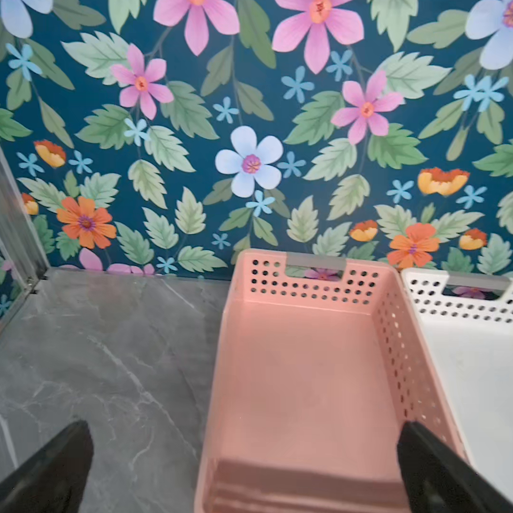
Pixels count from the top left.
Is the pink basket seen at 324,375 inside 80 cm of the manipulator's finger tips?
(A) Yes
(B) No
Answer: (A)
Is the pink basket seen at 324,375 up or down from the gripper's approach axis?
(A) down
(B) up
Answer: (A)
